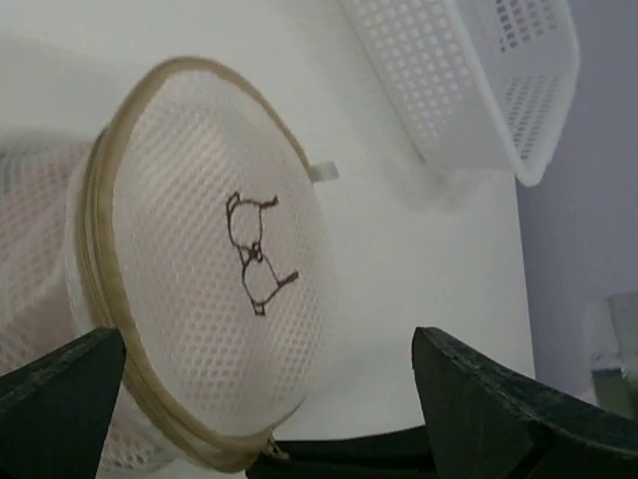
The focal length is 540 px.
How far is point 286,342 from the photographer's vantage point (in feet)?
0.798

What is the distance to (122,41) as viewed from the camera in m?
0.312

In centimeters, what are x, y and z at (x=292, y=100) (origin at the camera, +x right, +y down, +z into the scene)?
(-2.1, -10.5, 41.6)

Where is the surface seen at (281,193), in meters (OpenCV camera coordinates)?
(-0.018, -0.021, 0.257)

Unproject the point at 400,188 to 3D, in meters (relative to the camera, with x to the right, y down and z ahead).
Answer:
(0.076, -0.048, 0.515)

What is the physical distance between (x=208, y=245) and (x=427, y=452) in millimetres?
122

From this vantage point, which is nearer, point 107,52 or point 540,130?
point 107,52

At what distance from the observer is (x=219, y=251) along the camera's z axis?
21.7cm

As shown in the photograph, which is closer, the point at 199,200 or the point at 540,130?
the point at 199,200

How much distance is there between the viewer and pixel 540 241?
2.449 ft

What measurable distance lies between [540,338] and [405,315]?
33.4cm

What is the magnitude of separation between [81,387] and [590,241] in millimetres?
712

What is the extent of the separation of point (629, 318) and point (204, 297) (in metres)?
0.148

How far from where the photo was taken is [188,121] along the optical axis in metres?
0.214

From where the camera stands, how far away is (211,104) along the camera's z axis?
0.745ft

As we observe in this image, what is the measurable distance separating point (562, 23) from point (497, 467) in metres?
0.621

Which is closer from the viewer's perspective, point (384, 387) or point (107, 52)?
point (107, 52)

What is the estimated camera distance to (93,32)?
0.980 ft

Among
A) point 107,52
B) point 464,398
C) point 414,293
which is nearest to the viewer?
point 464,398

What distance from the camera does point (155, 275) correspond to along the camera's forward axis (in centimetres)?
19.0

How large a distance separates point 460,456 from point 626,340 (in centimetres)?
8.5

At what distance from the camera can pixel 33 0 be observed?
0.276m

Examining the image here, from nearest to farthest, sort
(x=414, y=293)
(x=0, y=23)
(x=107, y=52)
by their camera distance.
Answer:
(x=0, y=23), (x=107, y=52), (x=414, y=293)
